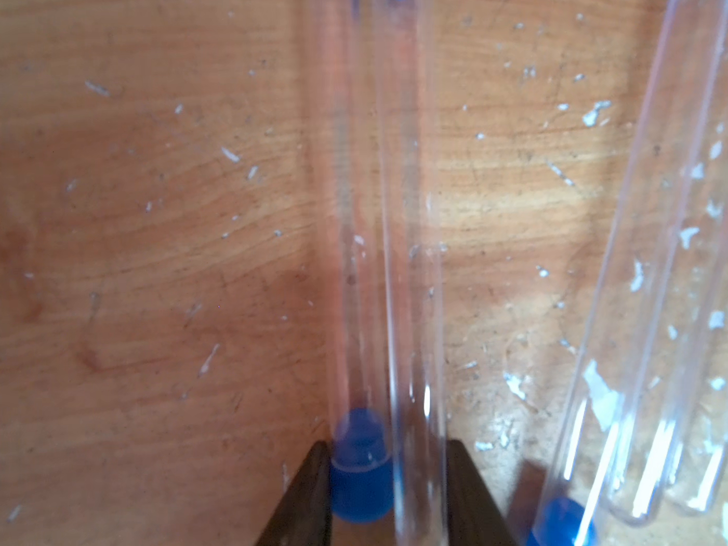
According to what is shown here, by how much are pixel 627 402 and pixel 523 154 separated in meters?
0.072

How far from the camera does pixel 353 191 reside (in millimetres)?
96

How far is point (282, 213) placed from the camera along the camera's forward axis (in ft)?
0.321

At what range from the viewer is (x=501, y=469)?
3.85 inches

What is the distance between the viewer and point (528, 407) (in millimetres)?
96

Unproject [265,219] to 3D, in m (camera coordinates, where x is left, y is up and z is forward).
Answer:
(0.027, 0.014, 0.098)

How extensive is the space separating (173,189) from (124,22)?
4.4 cm

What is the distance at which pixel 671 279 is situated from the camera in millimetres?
92

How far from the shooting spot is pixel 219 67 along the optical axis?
0.097 metres

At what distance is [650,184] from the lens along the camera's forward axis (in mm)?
91

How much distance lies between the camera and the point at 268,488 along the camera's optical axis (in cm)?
10.2

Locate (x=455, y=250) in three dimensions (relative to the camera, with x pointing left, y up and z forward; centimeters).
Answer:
(-2.6, 0.6, 9.6)

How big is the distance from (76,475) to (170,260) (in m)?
0.062

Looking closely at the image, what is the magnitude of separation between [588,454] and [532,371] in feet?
0.091

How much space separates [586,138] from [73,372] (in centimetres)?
15.5

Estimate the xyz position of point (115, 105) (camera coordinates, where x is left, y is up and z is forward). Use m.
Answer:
(0.067, 0.043, 0.099)

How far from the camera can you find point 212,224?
0.326 ft

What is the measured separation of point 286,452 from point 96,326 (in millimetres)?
62
